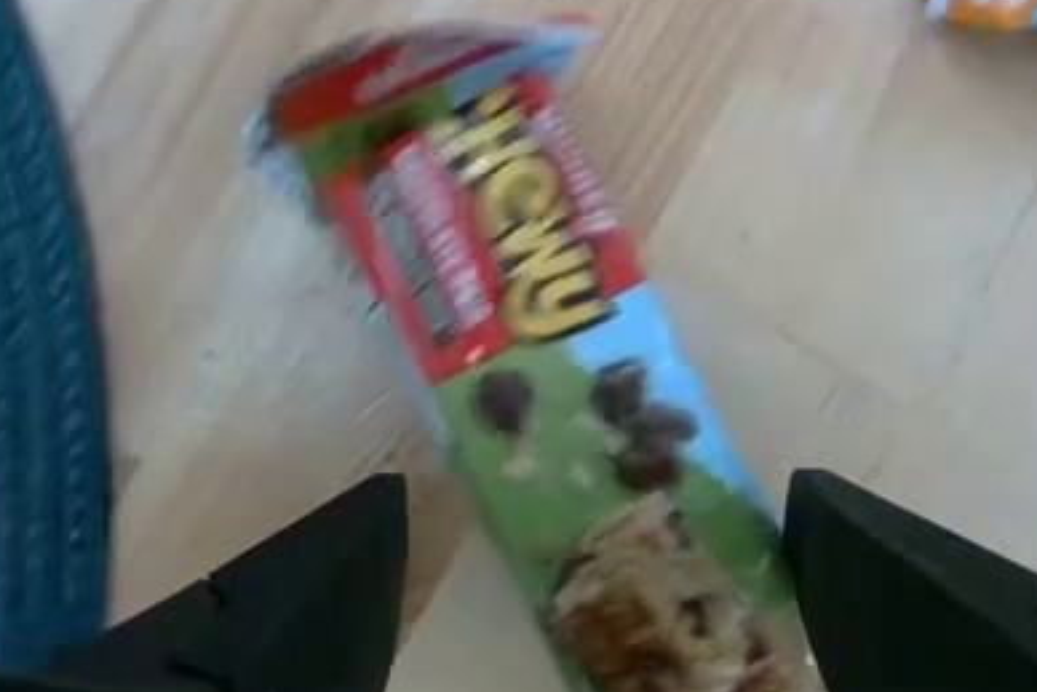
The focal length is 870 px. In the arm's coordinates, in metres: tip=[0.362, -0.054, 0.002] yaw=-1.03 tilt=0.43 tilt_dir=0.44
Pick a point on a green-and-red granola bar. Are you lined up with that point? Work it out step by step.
Green-and-red granola bar: at (559, 396)
Where the gripper would land: (604, 515)
Error right in the image ≈ -0.007 m
Error up in the image ≈ 0.014 m
Image right, in the arm's axes = (cos(yaw), sin(yaw)) = (cos(-1.03), sin(-1.03)) = (0.515, -0.857)
Image up, in the arm's axes = (-sin(yaw), cos(yaw)) = (0.857, 0.515)
Move = error right * image right + error up * image up = -0.007 * (0.515, -0.857) + 0.014 * (0.857, 0.515) = (0.008, 0.013) m
Goal = tip + move = (0.362, -0.054) + (0.008, 0.013) = (0.370, -0.041) m
Distance to move = sqrt(0.008^2 + 0.013^2) = 0.015 m
Lined up (within 0.02 m)? 0.015 < 0.02, so yes
